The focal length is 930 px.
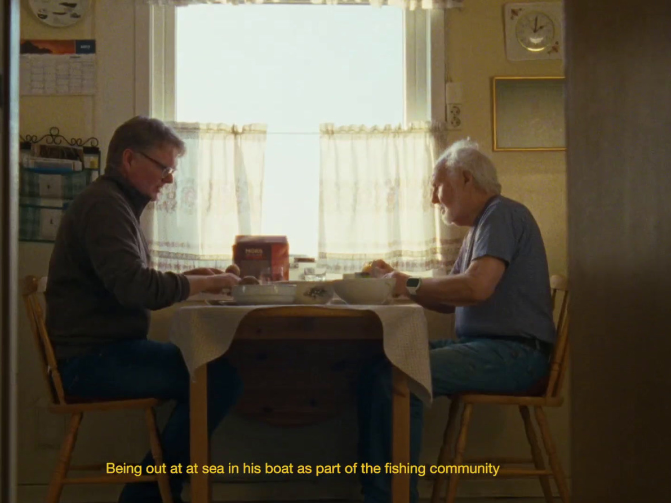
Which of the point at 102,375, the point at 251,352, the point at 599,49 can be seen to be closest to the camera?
the point at 599,49

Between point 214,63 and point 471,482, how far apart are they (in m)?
1.78

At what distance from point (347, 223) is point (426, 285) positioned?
72 centimetres

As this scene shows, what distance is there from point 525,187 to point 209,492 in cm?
160

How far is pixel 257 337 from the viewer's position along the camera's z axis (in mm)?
2463

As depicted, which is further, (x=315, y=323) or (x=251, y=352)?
(x=251, y=352)

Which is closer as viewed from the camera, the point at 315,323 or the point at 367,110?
the point at 315,323

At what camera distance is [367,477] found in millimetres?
2569

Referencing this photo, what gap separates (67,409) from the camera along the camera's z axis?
8.10 feet

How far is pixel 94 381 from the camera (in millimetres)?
2464

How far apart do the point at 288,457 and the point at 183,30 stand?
1590 millimetres

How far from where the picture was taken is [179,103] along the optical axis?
133 inches

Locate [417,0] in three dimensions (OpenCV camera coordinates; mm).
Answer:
(292, -892, 3314)

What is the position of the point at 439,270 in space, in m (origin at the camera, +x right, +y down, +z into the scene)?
(0.37, 0.07, 3.28)

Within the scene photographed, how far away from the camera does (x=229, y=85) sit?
3405 mm

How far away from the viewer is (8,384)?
906 mm

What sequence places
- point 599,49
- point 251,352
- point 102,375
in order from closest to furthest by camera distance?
point 599,49 → point 102,375 → point 251,352

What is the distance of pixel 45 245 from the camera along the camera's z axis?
3204 mm

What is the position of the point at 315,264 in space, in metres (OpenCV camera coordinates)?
(-0.07, 0.05, 3.27)

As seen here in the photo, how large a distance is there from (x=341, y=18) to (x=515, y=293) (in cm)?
135

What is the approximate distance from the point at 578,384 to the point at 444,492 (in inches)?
99.5

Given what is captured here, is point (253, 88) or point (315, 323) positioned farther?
point (253, 88)

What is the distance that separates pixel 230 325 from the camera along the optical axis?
225cm
